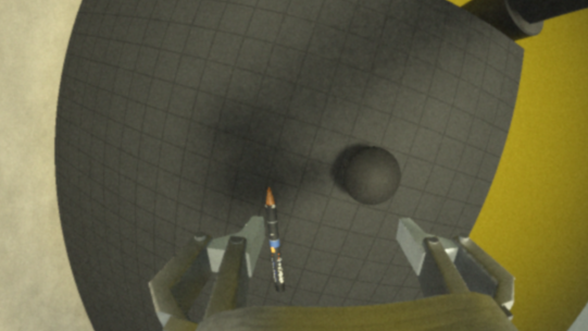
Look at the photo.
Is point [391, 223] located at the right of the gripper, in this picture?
yes

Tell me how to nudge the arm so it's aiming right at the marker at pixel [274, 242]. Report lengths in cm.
5.4 to the left, 9.7 down

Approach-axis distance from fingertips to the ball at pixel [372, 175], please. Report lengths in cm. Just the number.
9.4

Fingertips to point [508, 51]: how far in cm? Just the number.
31.8

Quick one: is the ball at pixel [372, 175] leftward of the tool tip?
no

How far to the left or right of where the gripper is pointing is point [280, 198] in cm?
4.6 to the left

